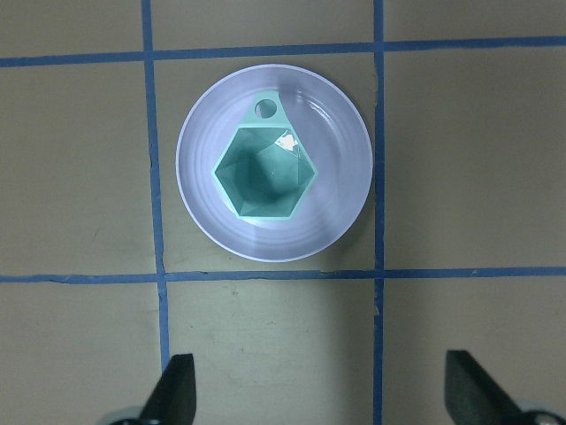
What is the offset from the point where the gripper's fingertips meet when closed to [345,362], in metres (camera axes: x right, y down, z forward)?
(0.055, 0.110, 0.302)

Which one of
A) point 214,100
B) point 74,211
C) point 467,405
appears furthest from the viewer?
point 74,211

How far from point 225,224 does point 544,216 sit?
340mm

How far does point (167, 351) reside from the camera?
0.470 metres

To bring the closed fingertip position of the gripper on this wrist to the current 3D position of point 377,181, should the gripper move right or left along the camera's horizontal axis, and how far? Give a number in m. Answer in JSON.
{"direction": "right", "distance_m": 0.086}

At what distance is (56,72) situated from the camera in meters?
0.439

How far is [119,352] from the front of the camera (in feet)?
1.548

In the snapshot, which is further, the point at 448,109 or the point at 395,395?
the point at 395,395

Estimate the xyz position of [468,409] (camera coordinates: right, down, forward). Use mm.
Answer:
(57, 61, 127)

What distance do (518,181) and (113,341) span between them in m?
0.481

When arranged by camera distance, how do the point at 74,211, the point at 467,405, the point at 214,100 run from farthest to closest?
1. the point at 74,211
2. the point at 214,100
3. the point at 467,405

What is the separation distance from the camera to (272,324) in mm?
462

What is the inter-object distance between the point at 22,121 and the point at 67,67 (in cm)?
7.8

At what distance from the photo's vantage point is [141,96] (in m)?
0.439

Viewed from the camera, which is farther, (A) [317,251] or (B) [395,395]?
(B) [395,395]

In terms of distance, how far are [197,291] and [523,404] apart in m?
0.389

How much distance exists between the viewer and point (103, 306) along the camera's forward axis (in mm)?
467

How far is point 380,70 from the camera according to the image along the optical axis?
42.6 cm

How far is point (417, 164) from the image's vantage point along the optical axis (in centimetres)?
43.5

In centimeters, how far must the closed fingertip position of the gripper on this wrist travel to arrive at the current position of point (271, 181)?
29.3

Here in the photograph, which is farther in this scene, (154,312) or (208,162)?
(154,312)

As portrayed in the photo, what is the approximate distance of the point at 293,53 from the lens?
42.8cm

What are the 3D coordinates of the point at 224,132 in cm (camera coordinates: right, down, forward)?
(-6.5, -8.7, 43.5)

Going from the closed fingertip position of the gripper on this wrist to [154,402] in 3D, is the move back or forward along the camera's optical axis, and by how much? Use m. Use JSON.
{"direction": "back", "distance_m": 0.045}

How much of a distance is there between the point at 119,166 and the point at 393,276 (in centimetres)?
32.3

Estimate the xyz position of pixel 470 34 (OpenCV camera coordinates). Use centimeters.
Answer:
(19.0, -18.4, 41.9)

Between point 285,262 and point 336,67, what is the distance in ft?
0.703
